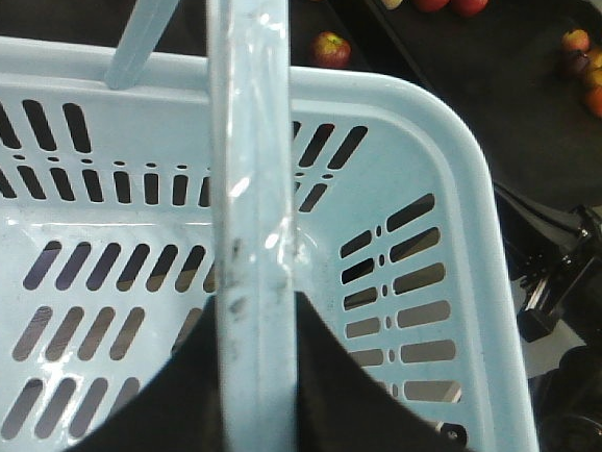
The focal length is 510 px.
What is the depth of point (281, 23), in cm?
9.8
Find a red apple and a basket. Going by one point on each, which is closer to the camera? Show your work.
Red apple: pixel (329, 49), depth ≈ 87.3 cm
Basket: pixel (75, 257), depth ≈ 31.8 cm
Compare the depths: 31.8 < 87.3
Answer: basket
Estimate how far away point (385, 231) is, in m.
0.27
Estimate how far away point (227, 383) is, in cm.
8.4
